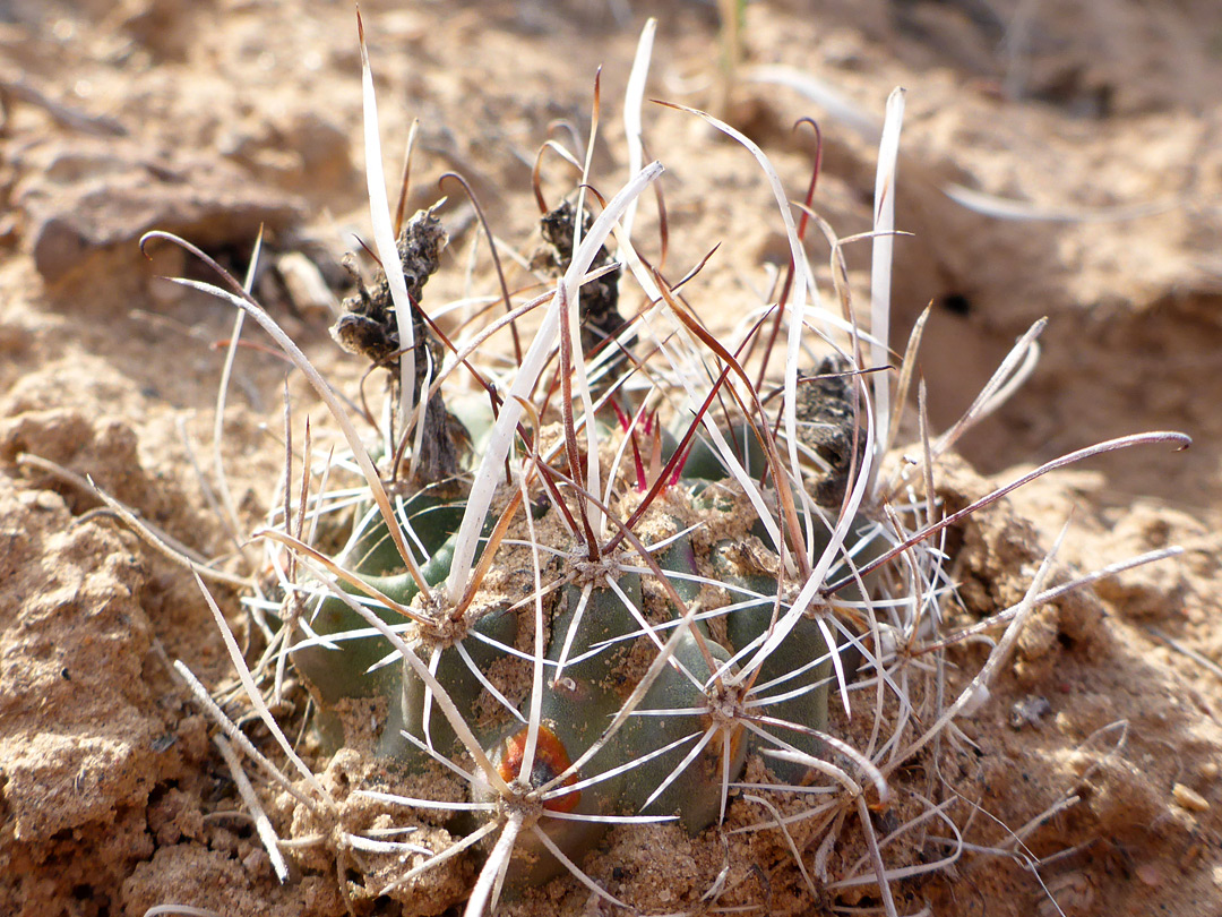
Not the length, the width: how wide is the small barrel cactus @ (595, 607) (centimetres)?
about 4.8 centimetres
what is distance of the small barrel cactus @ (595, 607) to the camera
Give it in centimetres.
about 11.3 centimetres
